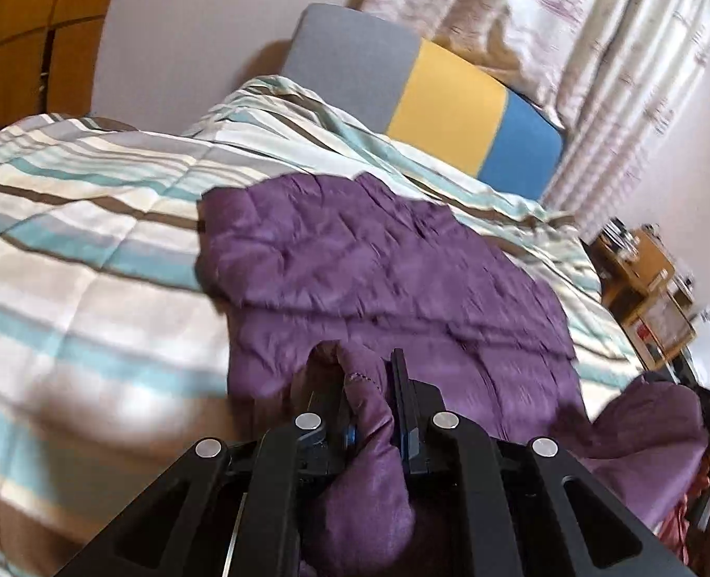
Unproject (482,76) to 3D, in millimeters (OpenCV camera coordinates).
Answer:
(444, -754, 900)

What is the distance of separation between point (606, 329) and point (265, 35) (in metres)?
1.446

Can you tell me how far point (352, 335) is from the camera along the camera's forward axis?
10.20 inches

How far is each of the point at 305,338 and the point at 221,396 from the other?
7.6 cm

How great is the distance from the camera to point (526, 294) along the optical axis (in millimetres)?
432

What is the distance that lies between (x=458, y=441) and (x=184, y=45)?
1.469 metres

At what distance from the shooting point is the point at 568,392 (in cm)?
33.4

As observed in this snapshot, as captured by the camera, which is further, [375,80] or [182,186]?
[375,80]

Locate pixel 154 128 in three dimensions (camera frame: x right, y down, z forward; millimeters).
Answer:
(-903, -693, 1102)

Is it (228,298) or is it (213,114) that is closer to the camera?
(228,298)

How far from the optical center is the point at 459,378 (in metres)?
0.275

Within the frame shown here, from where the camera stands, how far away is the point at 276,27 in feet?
2.910

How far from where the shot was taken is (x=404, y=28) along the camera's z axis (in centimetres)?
78.4

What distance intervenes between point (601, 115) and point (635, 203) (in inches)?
39.79

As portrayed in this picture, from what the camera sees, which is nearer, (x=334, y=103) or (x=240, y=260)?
(x=240, y=260)

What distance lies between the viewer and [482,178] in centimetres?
107.3

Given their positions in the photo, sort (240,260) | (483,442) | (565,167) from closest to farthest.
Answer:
1. (483,442)
2. (240,260)
3. (565,167)

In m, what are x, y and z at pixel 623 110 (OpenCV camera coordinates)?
(1.218, -0.818, 0.915)

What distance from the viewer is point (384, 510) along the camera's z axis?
5.9 cm

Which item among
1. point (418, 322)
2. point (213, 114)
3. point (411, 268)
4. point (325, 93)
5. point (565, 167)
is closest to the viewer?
point (418, 322)

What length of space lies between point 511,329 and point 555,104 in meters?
1.238

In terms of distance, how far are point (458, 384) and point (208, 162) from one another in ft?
1.332

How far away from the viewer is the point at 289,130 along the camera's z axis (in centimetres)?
64.3
